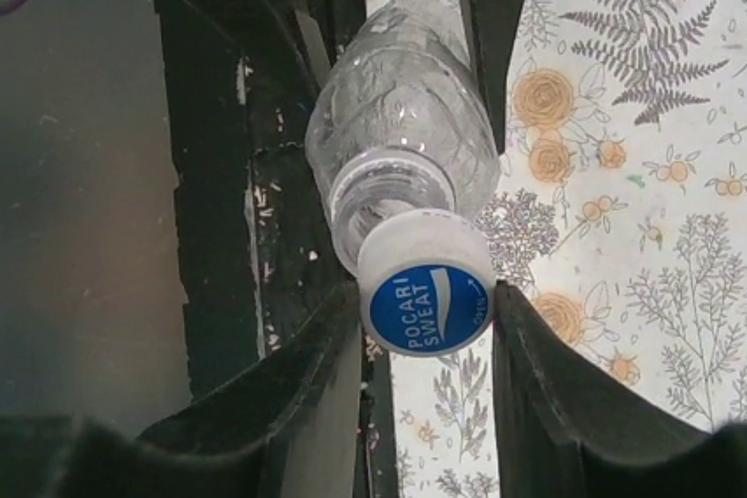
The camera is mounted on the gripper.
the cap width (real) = 2.8cm.
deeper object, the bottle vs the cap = The bottle.
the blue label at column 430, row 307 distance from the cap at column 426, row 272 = 0.8cm.
